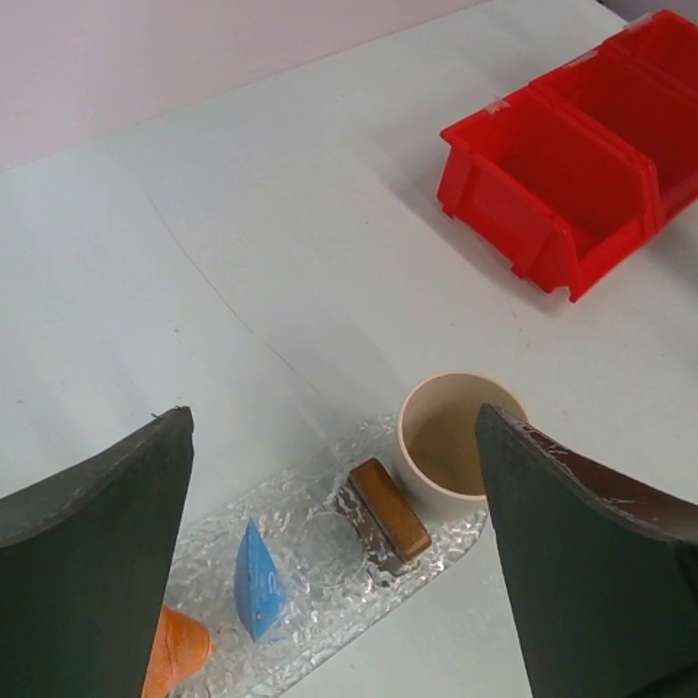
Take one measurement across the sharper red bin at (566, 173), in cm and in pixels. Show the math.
Physical size ≈ 18.0 cm
Opposite edges: (553, 71), (673, 217)
Size in pixels = √((673 - 553)² + (217 - 71)²) = 189 px
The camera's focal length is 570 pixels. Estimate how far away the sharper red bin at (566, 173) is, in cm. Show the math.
Depth = focal length × physical size / size in pixels = 570 × 18.0 / 189 = 54.3 cm
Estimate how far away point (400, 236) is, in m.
0.531
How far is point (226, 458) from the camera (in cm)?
41.0
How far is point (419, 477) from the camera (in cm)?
30.2
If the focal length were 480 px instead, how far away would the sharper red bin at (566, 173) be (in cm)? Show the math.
Depth = focal length × physical size / size in pixels = 480 × 18.0 / 189 = 45.7 cm
